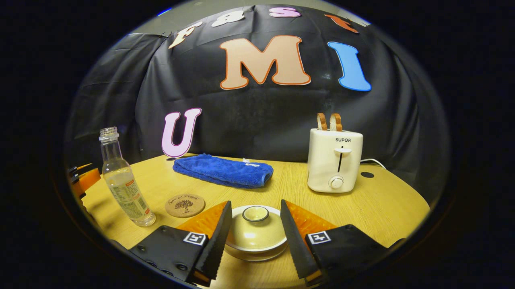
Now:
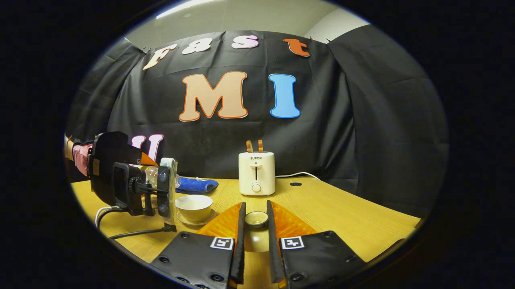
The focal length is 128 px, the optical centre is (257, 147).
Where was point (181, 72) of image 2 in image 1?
[216, 41]
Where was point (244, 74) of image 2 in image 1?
[297, 38]
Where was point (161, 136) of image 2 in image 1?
[198, 110]
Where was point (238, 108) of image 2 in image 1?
[299, 74]
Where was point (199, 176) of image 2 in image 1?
[246, 156]
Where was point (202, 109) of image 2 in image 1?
[251, 74]
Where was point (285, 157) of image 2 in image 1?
hidden
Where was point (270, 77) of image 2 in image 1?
[329, 44]
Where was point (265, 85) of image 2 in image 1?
[326, 51]
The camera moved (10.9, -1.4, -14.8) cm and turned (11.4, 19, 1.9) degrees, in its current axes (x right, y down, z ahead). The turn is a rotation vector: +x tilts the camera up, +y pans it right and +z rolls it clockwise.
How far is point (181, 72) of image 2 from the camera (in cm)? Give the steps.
Same point in image 1: (216, 41)
Lens distortion: too large to triangulate
Estimated depth ≈ 61.6 cm
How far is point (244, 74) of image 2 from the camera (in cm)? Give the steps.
Same point in image 1: (297, 38)
Lens distortion: too large to triangulate
Estimated depth ≈ 65.6 cm
